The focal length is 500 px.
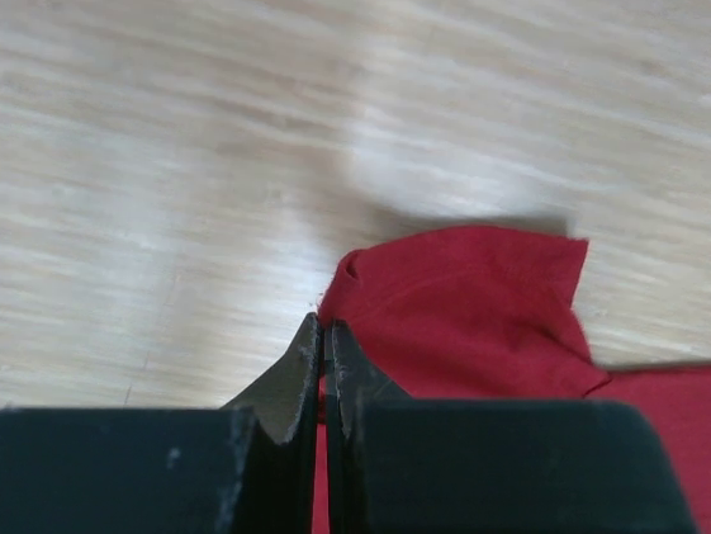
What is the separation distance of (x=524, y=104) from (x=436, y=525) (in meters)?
0.227

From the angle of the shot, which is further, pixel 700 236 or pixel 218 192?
pixel 700 236

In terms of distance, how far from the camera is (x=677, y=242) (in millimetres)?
263

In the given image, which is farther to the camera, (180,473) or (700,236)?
(700,236)

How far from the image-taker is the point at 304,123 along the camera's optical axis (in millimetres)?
218

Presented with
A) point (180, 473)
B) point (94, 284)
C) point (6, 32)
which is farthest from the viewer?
point (94, 284)

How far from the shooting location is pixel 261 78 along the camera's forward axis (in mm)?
209

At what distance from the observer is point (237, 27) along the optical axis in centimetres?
20.0

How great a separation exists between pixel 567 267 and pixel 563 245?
13 mm

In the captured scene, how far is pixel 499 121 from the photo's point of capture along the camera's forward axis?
22.8cm

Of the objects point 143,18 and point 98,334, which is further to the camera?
point 98,334

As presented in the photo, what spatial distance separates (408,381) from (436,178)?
10.8 cm

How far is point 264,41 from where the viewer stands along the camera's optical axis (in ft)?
0.668

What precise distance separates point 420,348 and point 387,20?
15.7 cm

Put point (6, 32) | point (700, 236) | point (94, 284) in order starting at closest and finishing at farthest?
point (6, 32)
point (94, 284)
point (700, 236)

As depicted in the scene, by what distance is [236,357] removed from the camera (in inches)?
10.30

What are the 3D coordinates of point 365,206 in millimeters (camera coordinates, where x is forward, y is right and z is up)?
(236, 5, 29)

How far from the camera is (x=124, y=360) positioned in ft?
0.838

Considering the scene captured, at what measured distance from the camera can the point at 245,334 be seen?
257 millimetres

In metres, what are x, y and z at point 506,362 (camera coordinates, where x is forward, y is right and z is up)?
(0.274, 0.082, -0.052)

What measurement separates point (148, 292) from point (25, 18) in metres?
0.126

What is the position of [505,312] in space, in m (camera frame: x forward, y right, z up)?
(0.265, 0.079, -0.024)

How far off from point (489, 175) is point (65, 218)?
0.199m
